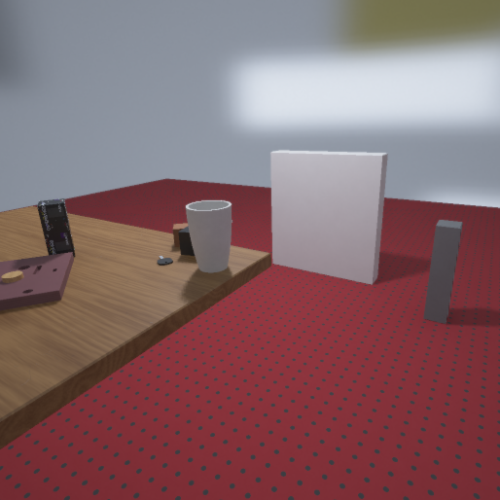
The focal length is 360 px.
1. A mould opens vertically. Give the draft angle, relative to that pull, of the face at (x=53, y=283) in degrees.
Approximately 90°.
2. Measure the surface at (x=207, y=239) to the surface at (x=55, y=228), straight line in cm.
Approximately 31.3 centimetres.
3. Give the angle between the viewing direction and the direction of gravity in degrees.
Approximately 70°.
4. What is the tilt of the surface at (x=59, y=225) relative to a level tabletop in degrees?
Approximately 90°.
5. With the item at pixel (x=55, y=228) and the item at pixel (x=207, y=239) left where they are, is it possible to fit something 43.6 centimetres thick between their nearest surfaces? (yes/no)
No.
